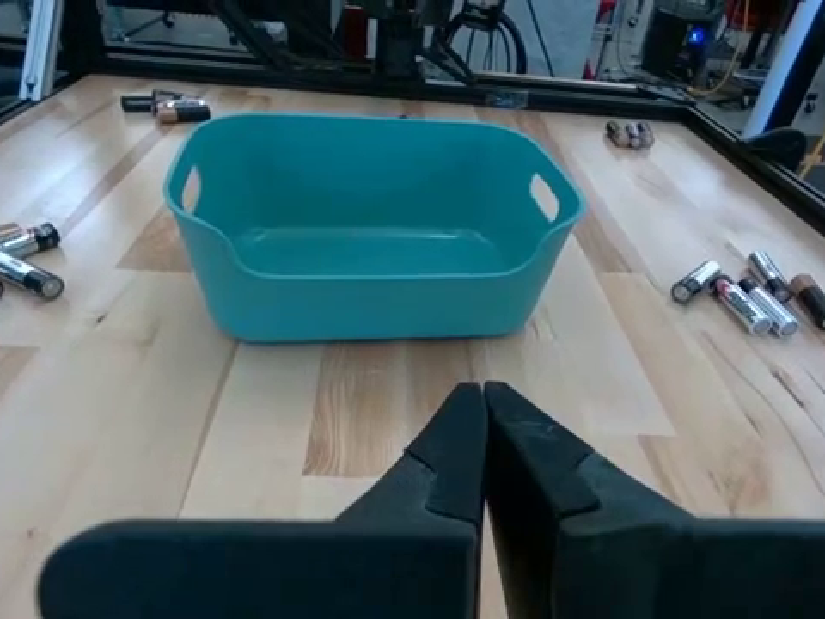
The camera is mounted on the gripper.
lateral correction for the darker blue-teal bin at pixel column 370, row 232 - Left
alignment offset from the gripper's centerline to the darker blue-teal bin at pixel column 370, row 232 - 5 centimeters left / 3 centimeters down
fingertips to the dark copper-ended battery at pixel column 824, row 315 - 35 centimeters
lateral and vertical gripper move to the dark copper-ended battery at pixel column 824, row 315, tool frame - 25 centimeters right / 7 centimeters down
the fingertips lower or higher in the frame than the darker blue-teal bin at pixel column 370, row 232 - Lower
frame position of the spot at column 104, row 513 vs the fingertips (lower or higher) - Lower
